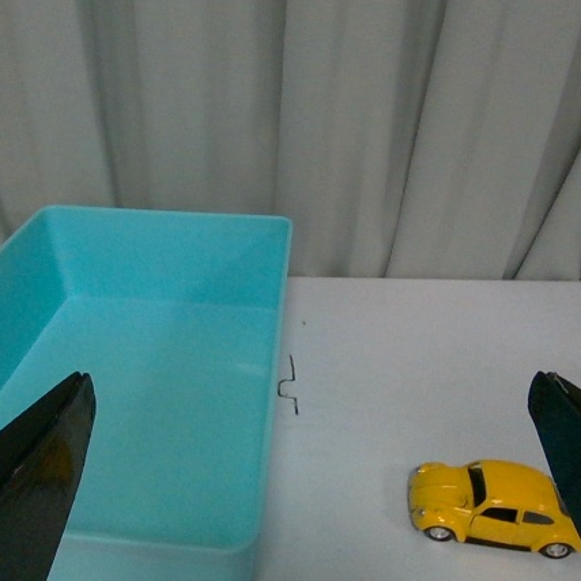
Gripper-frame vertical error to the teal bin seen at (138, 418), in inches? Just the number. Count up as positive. -9.7
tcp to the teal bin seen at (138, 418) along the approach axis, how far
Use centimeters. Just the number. 22.7
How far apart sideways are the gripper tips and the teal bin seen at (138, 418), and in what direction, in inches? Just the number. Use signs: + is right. -3.9
